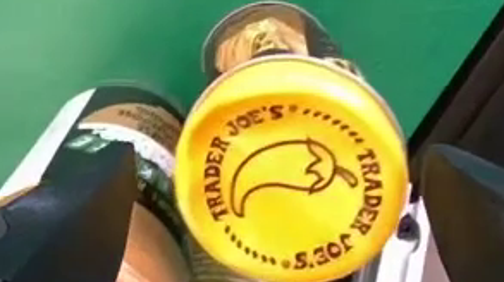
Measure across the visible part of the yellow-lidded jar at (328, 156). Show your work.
Real size ≈ 4.8 cm
Opposite edges: (188, 118), (406, 177)
Size in pixels = sqrt((406 - 188)^2 + (177 - 118)^2) = 226 px
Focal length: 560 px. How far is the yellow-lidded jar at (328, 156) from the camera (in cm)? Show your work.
Distance from the camera = focal length * real size / size in pixels = 560 * 4.8 / 226 = 11.9 cm
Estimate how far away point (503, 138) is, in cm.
23.1
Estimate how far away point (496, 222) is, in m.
0.081
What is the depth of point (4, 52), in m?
0.220
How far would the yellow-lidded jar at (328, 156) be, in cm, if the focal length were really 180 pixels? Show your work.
Distance from the camera = focal length * real size / size in pixels = 180 * 4.8 / 226 = 3.8 cm
